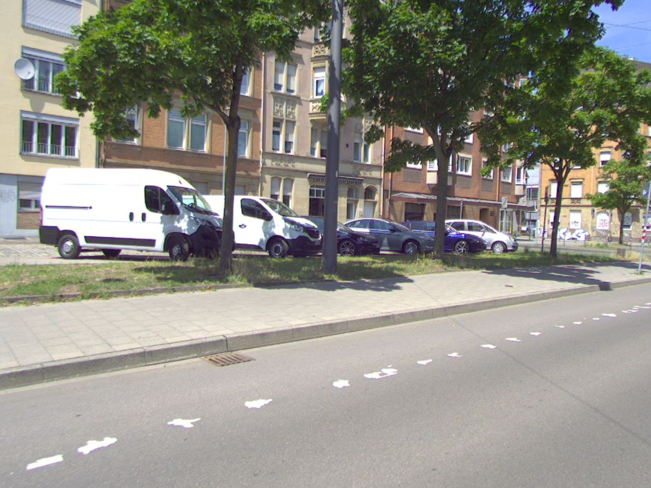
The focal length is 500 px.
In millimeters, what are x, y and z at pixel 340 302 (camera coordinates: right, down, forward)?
(241, 943, 8446)

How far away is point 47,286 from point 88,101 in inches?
146

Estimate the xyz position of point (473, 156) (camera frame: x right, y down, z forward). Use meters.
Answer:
(12.58, -7.17, 43.03)

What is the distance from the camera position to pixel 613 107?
17923 millimetres

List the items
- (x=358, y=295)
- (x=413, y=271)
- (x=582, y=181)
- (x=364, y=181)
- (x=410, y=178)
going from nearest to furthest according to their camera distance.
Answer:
1. (x=358, y=295)
2. (x=413, y=271)
3. (x=364, y=181)
4. (x=410, y=178)
5. (x=582, y=181)

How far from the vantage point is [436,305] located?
8836 mm

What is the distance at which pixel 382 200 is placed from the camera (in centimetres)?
3629

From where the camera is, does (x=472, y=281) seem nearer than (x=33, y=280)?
No

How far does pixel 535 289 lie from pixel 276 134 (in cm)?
2623

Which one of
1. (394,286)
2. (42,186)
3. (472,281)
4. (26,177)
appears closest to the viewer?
(394,286)

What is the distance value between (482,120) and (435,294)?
788 centimetres

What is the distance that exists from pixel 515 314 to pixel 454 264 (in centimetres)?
536

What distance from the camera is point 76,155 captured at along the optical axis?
76.7ft

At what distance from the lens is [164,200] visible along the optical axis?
12.7 metres

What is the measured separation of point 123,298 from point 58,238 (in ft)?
25.0

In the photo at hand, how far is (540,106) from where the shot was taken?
54.6ft

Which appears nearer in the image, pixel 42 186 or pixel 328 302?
pixel 328 302

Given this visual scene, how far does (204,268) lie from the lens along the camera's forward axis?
1027 cm

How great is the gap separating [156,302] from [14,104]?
18.9m

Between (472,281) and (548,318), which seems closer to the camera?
(548,318)

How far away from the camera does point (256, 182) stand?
30.2m

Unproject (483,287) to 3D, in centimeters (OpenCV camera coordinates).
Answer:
(344, 91, 1112)

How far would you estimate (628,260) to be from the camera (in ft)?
69.4
